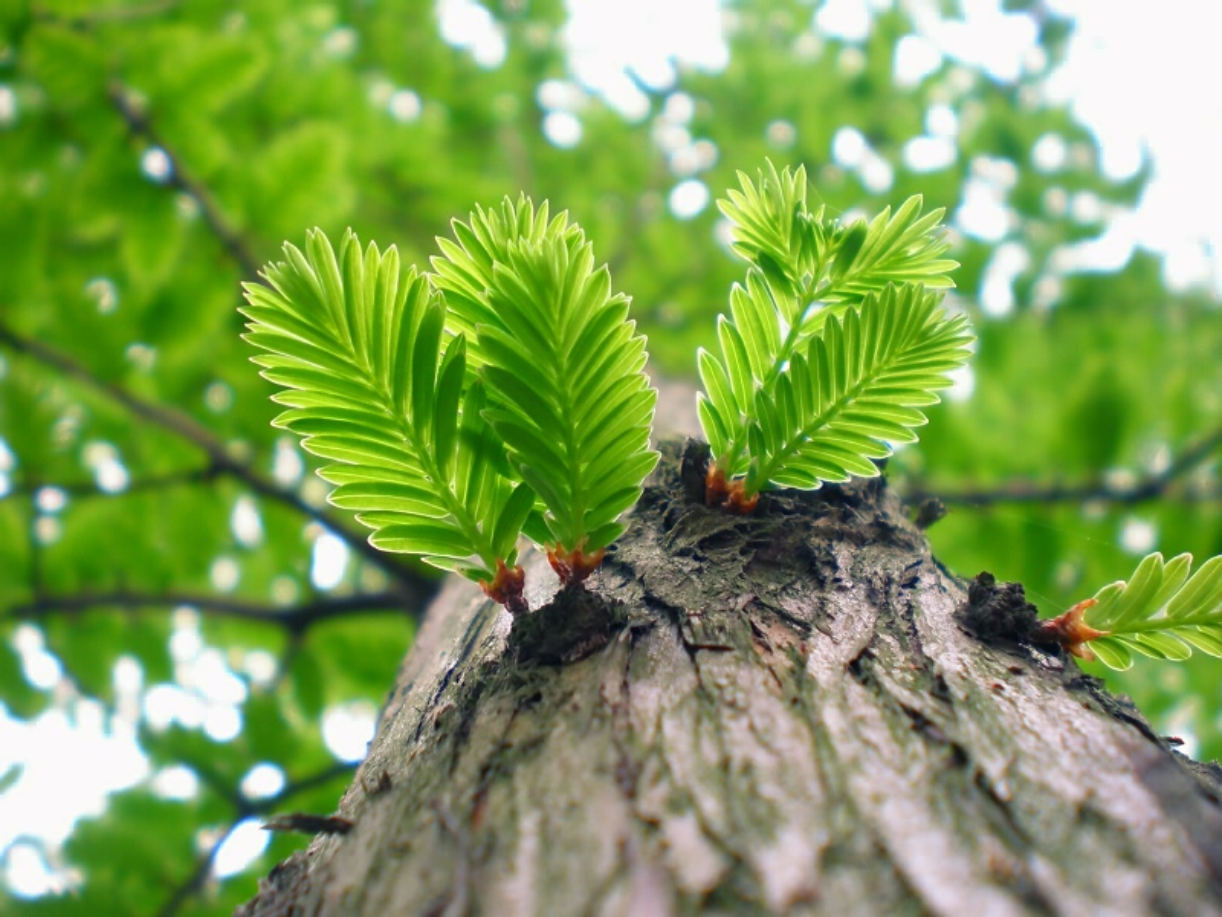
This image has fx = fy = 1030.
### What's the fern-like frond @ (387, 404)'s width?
It measures about 23 millimetres.

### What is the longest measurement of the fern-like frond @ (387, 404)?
I'd say 49 millimetres.

